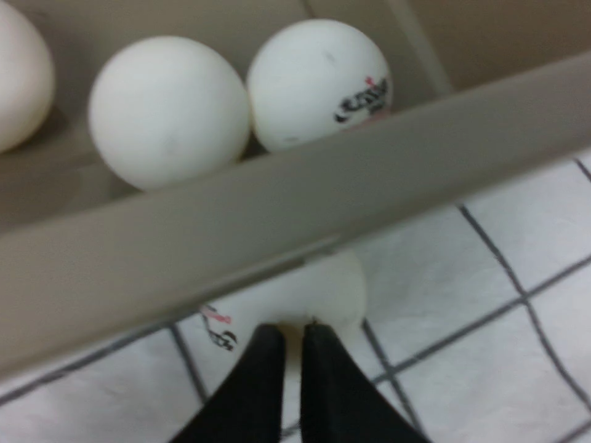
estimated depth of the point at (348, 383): 9 cm
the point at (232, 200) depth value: 7 cm
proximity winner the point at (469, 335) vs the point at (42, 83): the point at (42, 83)
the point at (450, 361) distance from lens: 16 cm
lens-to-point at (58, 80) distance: 16 cm
